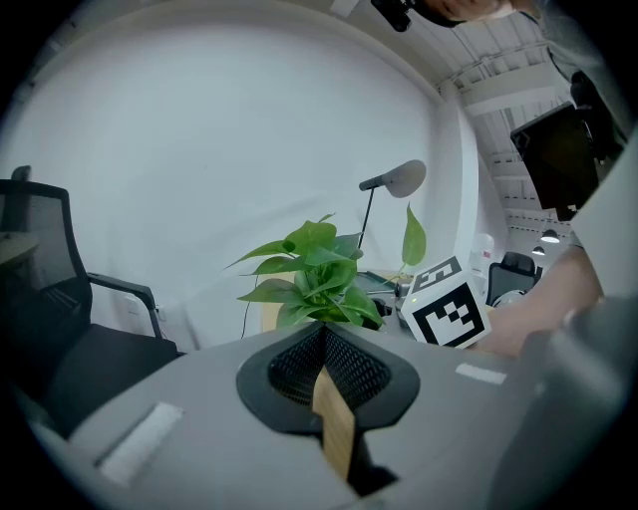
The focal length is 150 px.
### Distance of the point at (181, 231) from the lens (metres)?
0.528 metres

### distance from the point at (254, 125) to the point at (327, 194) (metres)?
0.501 metres

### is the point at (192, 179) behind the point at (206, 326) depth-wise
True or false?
false

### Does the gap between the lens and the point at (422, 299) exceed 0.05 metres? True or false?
true

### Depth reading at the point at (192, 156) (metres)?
0.479 metres

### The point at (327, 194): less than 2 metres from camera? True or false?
true

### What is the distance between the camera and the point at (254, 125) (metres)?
0.548 metres

